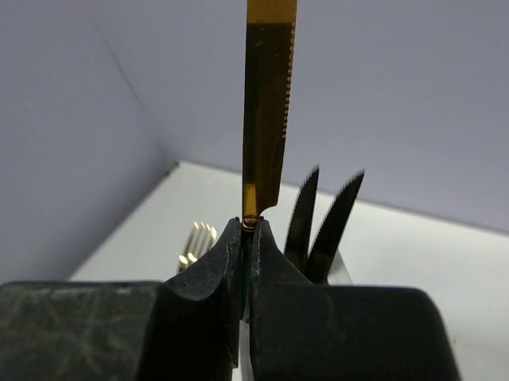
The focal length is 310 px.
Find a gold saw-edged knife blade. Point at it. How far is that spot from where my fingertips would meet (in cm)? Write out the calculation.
Where the fingertips would meet: pixel (249, 227), depth ≈ 14.9 cm
Gold saw-edged knife blade: pixel (268, 103), depth ≈ 11.3 cm
Forward = object depth − fingertip depth = 11.3 − 14.9 = -3.6 cm
Right of the fingertips ≈ 0.8 cm
Down from the fingertips ≈ -4.9 cm
Distance = √(forward² + right² + down²) = √((-3.6)² + 0.8² + (-4.9)²) = 6.1 cm
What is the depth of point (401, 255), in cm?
36.6
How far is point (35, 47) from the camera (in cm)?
40.8
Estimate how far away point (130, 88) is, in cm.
53.0
